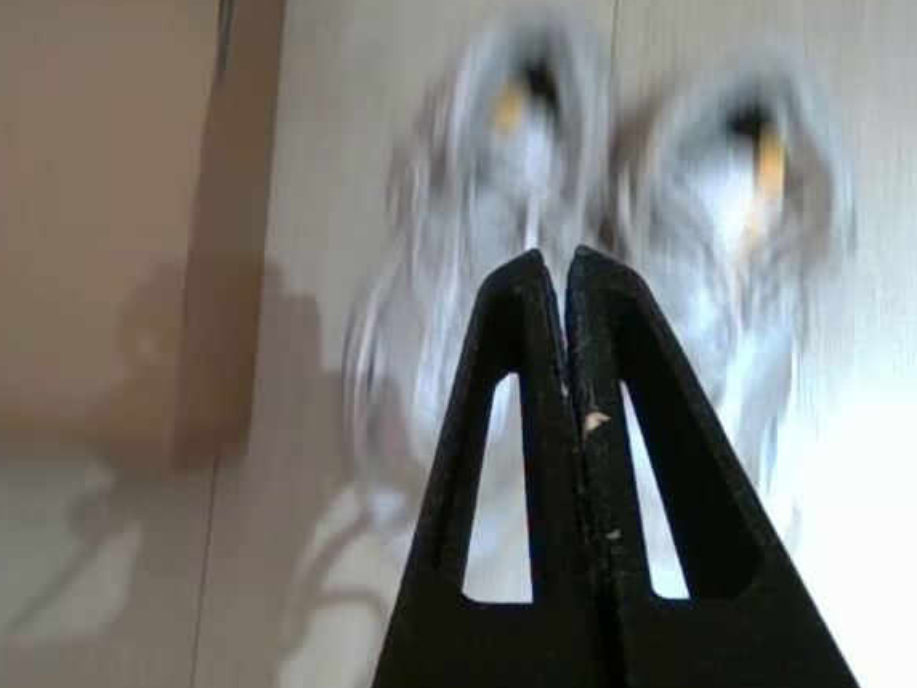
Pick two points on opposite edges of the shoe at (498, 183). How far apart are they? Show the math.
Physical span: about 24.5 cm
Edge pixels: (351, 445), (588, 24)
Apparent span = sqrt((588 - 351)^2 + (445 - 24)^2) = 483 px
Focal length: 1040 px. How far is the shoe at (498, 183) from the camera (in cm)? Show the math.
Depth = focal length * physical span / apparent span = 1040 * 24.5 / 483 = 52.8 cm
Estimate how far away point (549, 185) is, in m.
0.492
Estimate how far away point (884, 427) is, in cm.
56.7
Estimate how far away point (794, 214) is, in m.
0.485
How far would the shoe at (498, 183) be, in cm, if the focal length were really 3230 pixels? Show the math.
Depth = focal length * physical span / apparent span = 3230 * 24.5 / 483 = 163.8 cm
